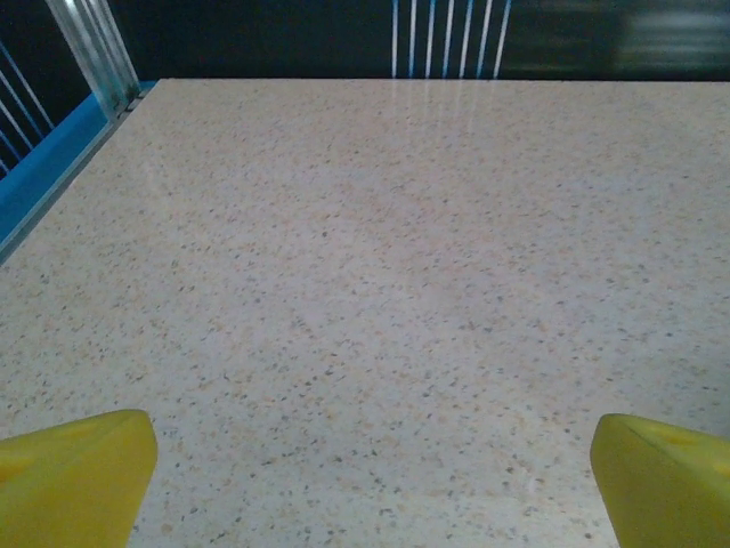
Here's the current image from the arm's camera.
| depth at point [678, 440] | 7.7 centimetres |
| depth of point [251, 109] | 45.0 centimetres |
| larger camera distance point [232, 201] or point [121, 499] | point [232, 201] |
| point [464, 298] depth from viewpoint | 27.4 centimetres |
